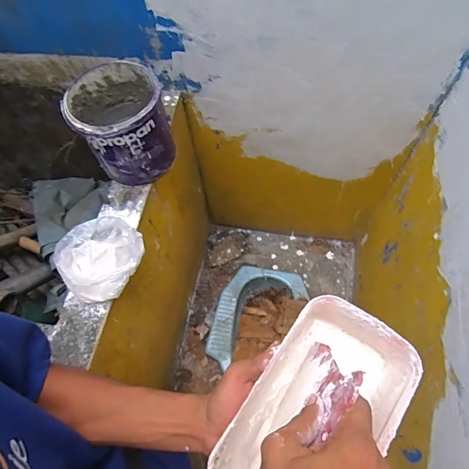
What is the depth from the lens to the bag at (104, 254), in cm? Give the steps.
Edges: (52, 259), (141, 259)
Physical span across the line of sight ≈ 17.1 cm
Span in pixels = 141 - 52 = 89 px
Focal length ≈ 360 px
Distance from the camera = focal length · physical span / span in pixels = 360 · 17.1 / 89 = 69.2 cm
